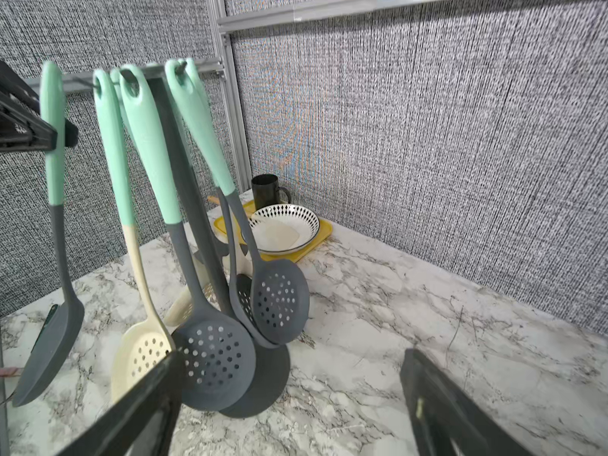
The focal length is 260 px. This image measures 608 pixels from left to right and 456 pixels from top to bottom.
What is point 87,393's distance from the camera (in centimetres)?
40.7

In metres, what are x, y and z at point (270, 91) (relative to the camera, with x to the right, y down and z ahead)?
(-0.099, -0.374, 0.739)

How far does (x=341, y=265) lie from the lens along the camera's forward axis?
2.000 ft

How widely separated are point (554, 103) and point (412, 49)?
0.767 feet

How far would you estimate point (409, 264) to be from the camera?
0.60m

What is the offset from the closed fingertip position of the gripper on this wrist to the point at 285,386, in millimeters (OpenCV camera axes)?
(-26, 182, 308)

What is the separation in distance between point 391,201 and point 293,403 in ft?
1.49

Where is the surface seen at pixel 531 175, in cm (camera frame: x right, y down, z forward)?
(38.1, -8.3, 44.0)

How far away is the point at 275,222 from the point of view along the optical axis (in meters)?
0.73

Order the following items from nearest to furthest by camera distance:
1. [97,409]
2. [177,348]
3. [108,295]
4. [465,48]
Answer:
[177,348], [97,409], [465,48], [108,295]

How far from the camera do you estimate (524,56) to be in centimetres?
38.5

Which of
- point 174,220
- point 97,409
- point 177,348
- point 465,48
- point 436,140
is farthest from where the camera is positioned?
point 436,140

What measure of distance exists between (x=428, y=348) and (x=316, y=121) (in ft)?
1.78

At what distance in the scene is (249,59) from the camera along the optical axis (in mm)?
738

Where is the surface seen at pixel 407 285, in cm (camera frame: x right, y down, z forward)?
(21.7, 11.3, 55.2)

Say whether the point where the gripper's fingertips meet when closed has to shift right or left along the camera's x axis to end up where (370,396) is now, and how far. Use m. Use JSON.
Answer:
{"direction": "right", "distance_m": 0.101}

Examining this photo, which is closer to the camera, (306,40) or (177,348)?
(177,348)

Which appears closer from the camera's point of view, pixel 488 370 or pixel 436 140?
pixel 488 370

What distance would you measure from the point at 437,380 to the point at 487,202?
0.53m

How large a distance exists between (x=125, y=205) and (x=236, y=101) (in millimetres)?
726

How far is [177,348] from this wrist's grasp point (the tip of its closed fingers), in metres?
0.22

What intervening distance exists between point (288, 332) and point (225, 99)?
74.2 centimetres

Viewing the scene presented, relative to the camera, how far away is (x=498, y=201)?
0.49 meters

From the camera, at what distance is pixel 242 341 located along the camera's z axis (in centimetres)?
28.2

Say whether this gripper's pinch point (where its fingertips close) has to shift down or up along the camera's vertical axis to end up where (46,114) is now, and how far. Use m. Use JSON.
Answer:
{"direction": "up", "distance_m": 0.128}

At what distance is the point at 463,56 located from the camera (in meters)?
0.43
